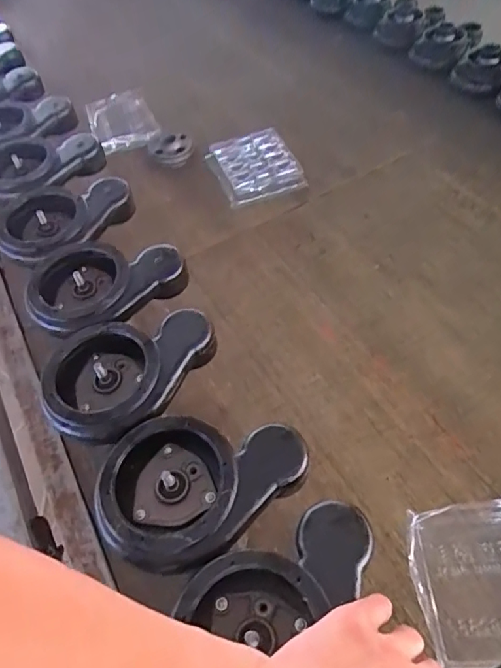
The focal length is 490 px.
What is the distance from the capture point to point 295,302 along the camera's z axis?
74.1 cm

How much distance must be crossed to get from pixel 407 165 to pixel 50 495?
0.814m

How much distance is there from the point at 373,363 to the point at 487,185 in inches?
17.99

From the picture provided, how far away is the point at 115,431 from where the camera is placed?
1.425ft

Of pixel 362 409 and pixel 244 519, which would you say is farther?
pixel 362 409

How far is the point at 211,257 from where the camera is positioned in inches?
31.91

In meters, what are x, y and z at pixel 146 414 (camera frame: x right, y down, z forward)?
(-0.092, 0.072, 0.438)

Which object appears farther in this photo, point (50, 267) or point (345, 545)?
point (50, 267)

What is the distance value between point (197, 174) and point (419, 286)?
1.635 ft

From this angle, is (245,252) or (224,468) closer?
(224,468)

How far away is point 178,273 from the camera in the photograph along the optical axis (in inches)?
21.17

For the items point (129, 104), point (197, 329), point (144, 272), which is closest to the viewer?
point (197, 329)

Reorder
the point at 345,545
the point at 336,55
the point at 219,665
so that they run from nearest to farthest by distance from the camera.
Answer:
the point at 219,665 → the point at 345,545 → the point at 336,55

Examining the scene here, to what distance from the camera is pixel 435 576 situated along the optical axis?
0.498 m

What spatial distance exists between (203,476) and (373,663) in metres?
0.195

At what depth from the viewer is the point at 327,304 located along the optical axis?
28.98 inches

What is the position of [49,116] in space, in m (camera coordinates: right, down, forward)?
(-0.311, -0.336, 0.764)

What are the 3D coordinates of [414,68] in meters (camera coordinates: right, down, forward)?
(0.384, -0.621, 1.155)

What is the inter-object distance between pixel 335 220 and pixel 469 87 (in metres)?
0.478

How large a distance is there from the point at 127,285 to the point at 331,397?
292 millimetres

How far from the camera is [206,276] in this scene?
0.783m

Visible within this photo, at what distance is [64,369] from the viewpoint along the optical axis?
0.508 meters

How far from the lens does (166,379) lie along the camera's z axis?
45.2cm
